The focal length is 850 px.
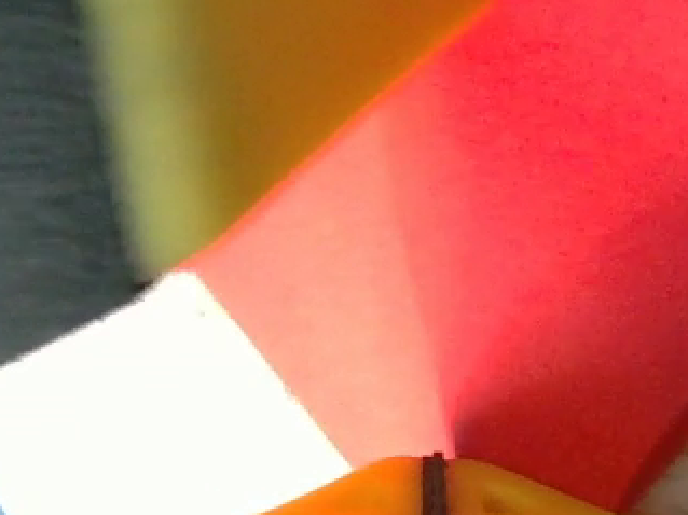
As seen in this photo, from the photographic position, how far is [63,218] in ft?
0.159

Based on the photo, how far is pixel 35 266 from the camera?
5.0cm

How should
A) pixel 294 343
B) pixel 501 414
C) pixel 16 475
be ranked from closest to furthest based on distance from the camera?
pixel 501 414
pixel 294 343
pixel 16 475

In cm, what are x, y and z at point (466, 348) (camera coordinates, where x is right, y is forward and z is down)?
(1.3, 9.1, 1.0)

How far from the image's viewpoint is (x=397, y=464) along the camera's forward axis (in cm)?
8.8

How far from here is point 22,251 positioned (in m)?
0.049

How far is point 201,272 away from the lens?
5.19 inches

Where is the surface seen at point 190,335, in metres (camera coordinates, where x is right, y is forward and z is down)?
(-0.024, 0.141, 0.012)

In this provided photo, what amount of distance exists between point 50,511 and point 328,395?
14.5cm

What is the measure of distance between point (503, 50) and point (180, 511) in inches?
4.72

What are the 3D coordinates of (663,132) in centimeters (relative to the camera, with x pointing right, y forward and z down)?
(2.6, 6.6, -1.0)

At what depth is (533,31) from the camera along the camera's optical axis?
2.84 inches

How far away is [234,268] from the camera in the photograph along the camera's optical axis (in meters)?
0.124

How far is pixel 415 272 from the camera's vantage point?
9.5 cm

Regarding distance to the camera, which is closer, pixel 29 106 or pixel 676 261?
pixel 29 106

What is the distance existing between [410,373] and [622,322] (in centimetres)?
3.2

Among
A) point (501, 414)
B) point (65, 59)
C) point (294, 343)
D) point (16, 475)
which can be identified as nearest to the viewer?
point (65, 59)

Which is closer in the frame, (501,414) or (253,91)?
(253,91)

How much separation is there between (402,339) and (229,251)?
0.035 meters

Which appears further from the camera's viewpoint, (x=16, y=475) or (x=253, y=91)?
(x=16, y=475)

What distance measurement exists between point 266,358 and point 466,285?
45 mm

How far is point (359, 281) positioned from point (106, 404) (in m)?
0.094

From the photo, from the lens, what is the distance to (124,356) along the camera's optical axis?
0.165 meters
